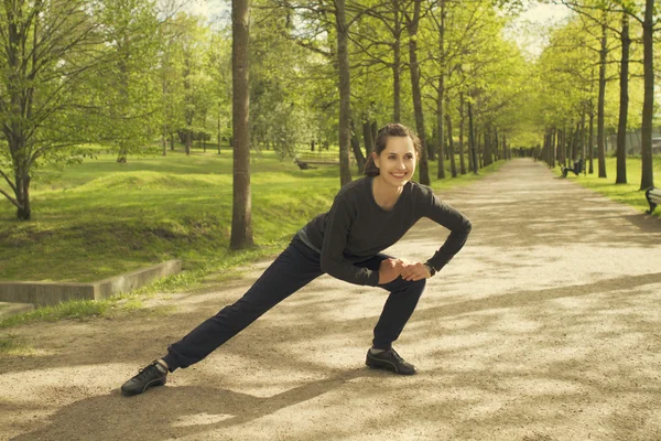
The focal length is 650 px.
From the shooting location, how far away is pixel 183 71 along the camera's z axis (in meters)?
53.1

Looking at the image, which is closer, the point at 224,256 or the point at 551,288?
the point at 551,288

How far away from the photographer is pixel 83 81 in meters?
13.7

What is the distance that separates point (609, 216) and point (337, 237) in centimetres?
1218

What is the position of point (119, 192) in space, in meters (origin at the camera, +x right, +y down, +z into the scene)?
(-6.27, -0.83, 19.22)

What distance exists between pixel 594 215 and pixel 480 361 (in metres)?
11.0

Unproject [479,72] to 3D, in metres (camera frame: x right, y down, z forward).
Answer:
(7.35, -7.29, 31.83)

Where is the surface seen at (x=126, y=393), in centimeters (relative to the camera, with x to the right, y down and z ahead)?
(-127, 107, 402)

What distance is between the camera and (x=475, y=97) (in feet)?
139

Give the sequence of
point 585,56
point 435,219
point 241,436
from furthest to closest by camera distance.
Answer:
point 585,56
point 435,219
point 241,436

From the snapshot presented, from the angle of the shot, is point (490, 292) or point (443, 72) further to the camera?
point (443, 72)

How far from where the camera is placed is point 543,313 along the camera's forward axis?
20.0ft

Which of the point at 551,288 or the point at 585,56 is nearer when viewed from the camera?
the point at 551,288

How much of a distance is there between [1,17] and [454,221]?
12.2 meters

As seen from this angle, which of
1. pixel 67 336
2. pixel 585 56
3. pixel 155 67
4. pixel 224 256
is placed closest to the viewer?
pixel 67 336

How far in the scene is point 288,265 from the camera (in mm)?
4125

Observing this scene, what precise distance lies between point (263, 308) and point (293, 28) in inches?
656

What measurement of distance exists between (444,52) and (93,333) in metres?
23.7

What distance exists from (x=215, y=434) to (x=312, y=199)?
15489mm

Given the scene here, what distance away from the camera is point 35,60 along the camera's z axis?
13852 mm

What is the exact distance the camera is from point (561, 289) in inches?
281

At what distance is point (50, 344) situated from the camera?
207 inches

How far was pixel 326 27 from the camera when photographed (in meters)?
19.3
